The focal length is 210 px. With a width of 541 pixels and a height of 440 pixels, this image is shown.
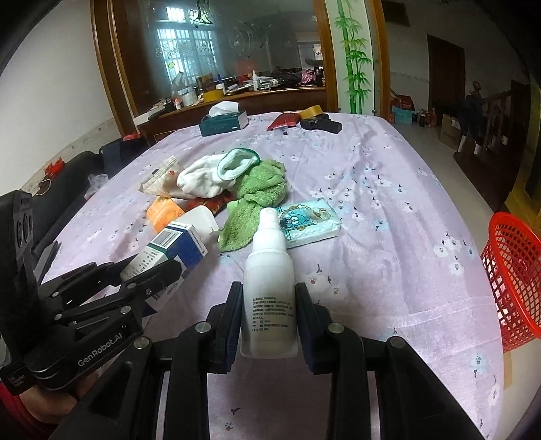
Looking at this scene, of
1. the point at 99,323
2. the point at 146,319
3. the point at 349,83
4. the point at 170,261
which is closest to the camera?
the point at 99,323

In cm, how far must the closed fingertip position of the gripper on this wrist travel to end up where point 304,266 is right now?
7.8

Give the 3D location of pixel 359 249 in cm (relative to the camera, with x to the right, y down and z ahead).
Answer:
(9.6, 1.6, 19.9)

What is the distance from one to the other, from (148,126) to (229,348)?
144.8 centimetres

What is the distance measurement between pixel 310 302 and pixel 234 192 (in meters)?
0.21

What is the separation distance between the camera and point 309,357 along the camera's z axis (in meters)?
0.07

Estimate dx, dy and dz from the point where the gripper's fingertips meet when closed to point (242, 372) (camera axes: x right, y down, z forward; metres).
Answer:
(-0.020, 0.069, 0.003)

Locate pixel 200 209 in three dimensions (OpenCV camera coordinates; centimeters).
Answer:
(-6.5, -2.4, 19.4)

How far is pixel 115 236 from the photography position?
29.8cm

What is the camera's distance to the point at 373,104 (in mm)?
804

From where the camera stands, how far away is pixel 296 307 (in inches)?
4.09

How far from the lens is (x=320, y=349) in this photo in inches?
2.85

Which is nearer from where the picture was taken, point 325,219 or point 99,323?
point 99,323

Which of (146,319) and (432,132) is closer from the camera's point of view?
(146,319)

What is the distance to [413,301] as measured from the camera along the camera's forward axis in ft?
0.47

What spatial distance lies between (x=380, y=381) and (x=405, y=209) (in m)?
0.24

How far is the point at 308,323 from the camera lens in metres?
0.08

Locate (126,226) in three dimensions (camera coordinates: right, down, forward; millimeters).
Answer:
(-247, -13, 308)

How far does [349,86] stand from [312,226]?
99.3 centimetres

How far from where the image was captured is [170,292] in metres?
0.16

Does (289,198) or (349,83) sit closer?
(289,198)

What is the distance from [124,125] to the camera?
1143 millimetres

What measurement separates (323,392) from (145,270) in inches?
6.31

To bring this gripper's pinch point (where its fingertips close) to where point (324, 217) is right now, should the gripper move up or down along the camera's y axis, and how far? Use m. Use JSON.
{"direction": "up", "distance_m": 0.054}

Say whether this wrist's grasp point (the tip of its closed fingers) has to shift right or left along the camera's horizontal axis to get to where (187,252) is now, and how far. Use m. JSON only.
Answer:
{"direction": "left", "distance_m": 0.068}

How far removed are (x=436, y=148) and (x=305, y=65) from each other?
2.56 meters

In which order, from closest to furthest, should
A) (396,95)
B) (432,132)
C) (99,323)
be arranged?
(99,323), (432,132), (396,95)
